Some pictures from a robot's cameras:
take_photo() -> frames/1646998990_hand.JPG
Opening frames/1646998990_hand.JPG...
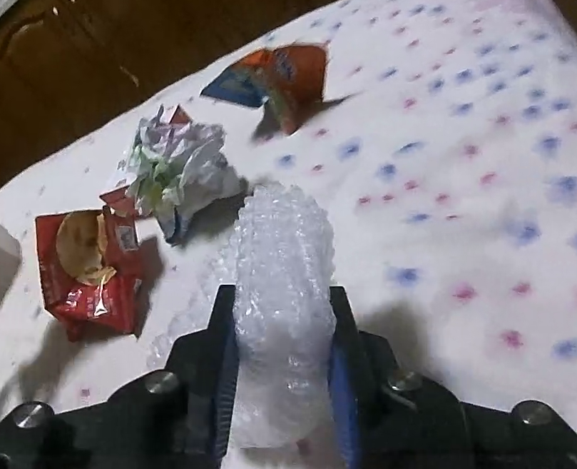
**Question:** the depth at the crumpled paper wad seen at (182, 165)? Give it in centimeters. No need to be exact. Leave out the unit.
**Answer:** 24

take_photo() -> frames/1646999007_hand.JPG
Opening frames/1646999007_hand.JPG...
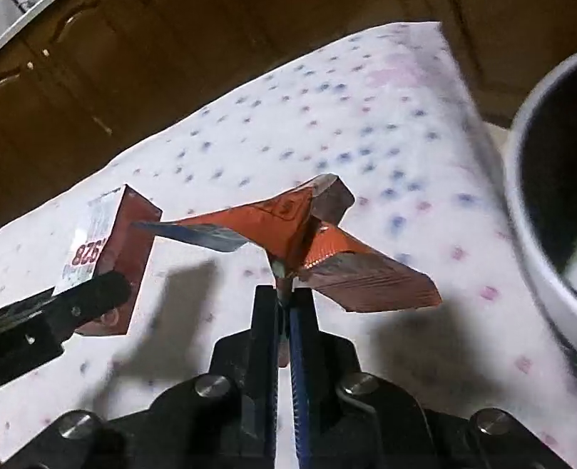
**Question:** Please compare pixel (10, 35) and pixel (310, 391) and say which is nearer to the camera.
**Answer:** pixel (310, 391)

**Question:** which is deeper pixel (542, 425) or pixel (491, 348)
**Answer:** pixel (491, 348)

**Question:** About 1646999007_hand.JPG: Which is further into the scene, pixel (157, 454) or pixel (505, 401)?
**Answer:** pixel (505, 401)

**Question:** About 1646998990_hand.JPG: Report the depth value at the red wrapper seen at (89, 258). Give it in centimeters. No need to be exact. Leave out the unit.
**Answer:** 25

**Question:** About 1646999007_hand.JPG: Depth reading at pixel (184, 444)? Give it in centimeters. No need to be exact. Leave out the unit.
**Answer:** 7

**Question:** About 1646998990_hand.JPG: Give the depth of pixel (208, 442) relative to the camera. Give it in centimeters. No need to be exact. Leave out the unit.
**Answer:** 7

